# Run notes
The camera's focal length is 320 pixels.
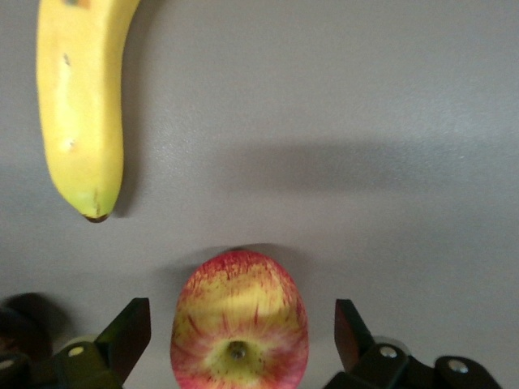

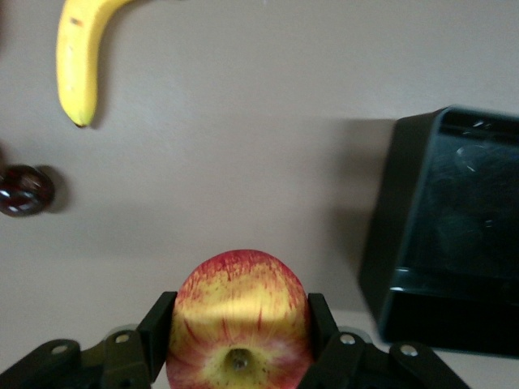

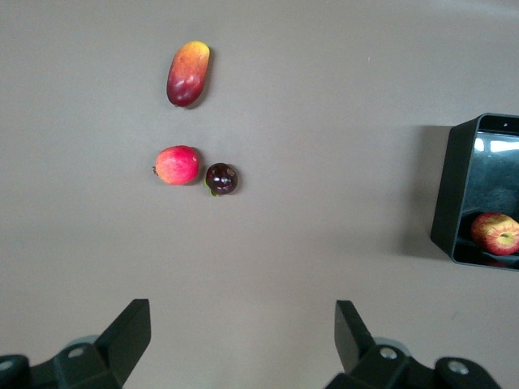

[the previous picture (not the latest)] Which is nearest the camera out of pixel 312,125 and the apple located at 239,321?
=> Should be the apple located at 239,321.
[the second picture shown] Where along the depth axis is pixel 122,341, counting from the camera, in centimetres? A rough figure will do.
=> Around 11 centimetres.
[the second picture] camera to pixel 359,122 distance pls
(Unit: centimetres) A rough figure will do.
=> Roughly 38 centimetres from the viewpoint.
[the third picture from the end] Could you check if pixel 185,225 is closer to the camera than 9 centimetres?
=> Nope
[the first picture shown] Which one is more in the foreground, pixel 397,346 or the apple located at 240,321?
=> Pixel 397,346.
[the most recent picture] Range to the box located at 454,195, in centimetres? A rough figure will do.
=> Around 53 centimetres.
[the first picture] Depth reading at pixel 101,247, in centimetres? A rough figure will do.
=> Around 19 centimetres.
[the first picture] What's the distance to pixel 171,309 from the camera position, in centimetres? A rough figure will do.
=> 20 centimetres from the camera.
